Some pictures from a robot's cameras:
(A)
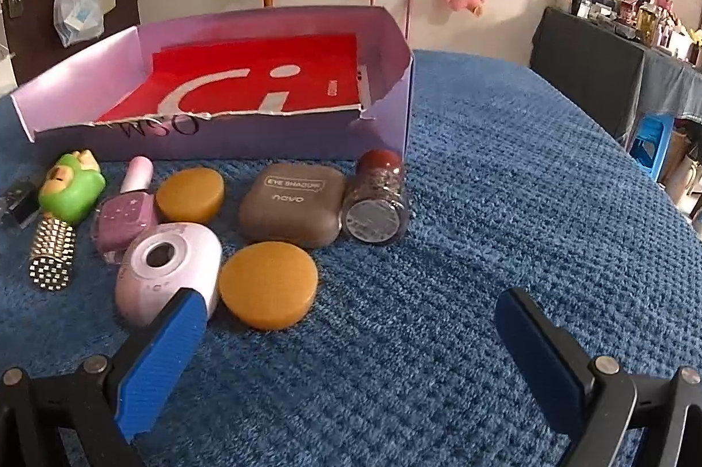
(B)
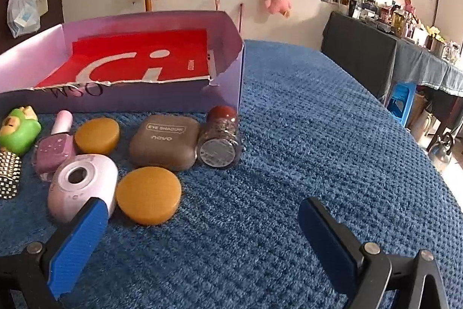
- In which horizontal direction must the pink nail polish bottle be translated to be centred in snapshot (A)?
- Right
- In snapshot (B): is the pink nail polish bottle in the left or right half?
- Left
